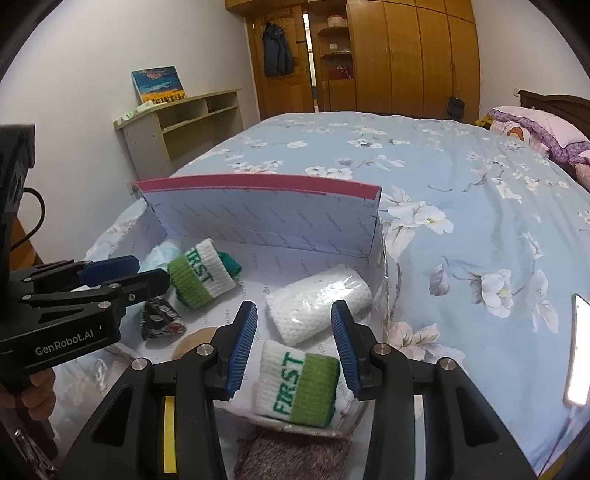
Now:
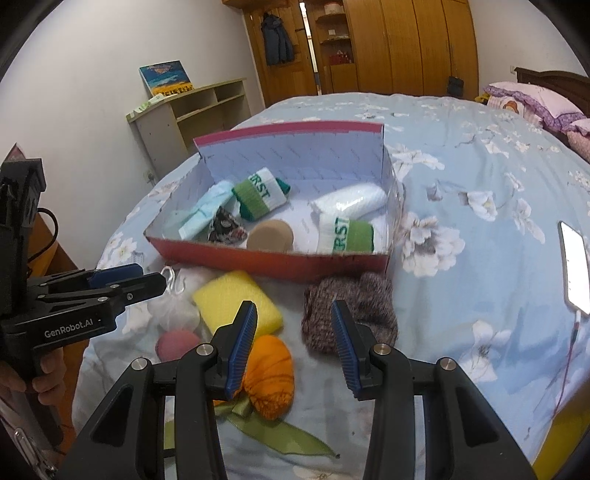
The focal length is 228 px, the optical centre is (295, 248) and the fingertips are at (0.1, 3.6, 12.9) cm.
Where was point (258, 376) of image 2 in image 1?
out of view
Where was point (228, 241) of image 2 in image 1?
[163, 335]
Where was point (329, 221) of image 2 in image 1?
[276, 353]
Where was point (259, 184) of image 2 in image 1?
[197, 265]
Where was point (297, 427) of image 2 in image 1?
out of view
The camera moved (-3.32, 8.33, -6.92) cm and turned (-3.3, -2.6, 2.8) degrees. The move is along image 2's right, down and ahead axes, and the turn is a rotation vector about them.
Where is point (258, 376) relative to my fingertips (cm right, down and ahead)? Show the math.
In image 1: out of view, so can't triangulate
Depth ≈ 13.5 cm
Right of the camera ≈ -2.5 cm
Down from the camera ≈ 8.6 cm
Offset = (right, down, depth) - fingertips = (-2.5, 8.6, 13.5) - (0.1, 3.6, 12.9) = (-2.6, 5.0, 0.6) cm
Between the fingers? no
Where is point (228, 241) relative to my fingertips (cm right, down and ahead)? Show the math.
In image 1: (163, 335)
Lens distortion: too large to triangulate
Depth ≈ 25.1 cm
Right of the camera ≈ -7.6 cm
Down from the camera ≈ -0.8 cm
Offset = (right, down, depth) - fingertips = (-7.6, -0.8, 25.1) - (0.1, 3.6, 12.9) = (-7.7, -4.4, 12.2) cm
Between the fingers? no
